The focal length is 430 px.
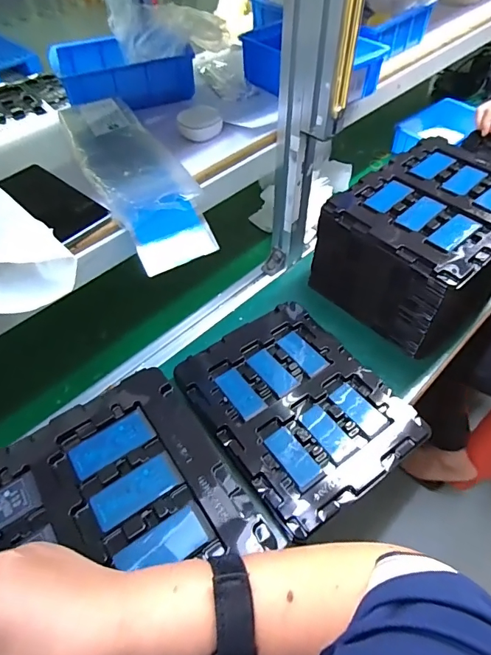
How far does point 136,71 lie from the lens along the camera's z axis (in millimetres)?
626

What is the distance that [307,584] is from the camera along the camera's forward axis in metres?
0.262

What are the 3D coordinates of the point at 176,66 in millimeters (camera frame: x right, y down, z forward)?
(-104, -394, 648)

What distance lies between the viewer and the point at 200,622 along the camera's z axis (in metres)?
0.244

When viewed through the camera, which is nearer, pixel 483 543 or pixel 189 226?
pixel 189 226

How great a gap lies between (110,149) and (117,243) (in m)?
0.161

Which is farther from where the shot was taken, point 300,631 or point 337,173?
point 337,173

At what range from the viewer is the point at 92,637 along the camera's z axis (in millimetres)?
227

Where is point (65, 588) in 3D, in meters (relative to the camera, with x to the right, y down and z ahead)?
(-0.100, 0.145, 0.239)

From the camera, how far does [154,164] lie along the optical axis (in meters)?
0.552

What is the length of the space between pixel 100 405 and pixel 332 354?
0.329 m

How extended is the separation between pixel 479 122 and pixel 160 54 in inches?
24.72

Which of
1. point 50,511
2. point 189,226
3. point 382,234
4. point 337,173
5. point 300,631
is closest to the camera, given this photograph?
point 300,631

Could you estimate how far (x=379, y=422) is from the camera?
55.2cm

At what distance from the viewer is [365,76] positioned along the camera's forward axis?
2.076ft

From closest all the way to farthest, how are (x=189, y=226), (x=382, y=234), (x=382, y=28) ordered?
(x=189, y=226)
(x=382, y=234)
(x=382, y=28)

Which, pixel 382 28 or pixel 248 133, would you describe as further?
pixel 382 28

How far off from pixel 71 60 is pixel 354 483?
2.566 ft

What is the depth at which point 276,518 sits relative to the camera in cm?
48.0

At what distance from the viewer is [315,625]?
247 mm

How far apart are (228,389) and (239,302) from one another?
19.8 cm

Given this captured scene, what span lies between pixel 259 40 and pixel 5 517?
2.416 feet

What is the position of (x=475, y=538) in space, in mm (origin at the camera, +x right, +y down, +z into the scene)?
(699, 638, 1304)
